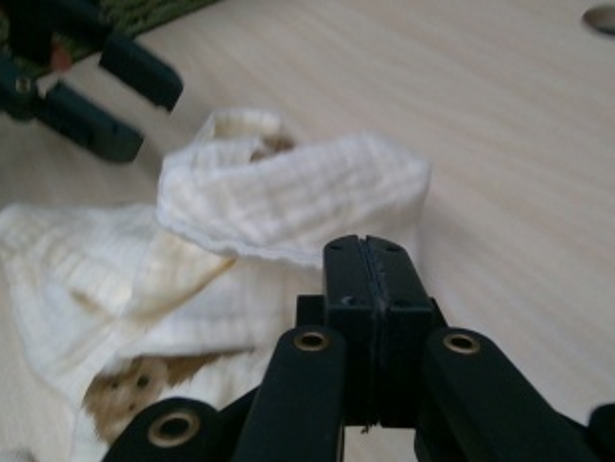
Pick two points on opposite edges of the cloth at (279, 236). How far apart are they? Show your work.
Real size ≈ 19.7 cm
Edges: (26, 351), (428, 169)
Size in pixels = √((428 - 26)² + (351 - 169)²) = 441 px
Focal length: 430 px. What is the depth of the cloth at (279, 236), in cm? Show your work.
Distance from the camera = focal length × real size / size in pixels = 430 × 19.7 / 441 = 19.2 cm
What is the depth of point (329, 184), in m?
0.169
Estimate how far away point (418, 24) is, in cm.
32.7
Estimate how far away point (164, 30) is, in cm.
36.0
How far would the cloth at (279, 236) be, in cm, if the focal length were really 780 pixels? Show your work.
Distance from the camera = focal length × real size / size in pixels = 780 × 19.7 / 441 = 34.8 cm
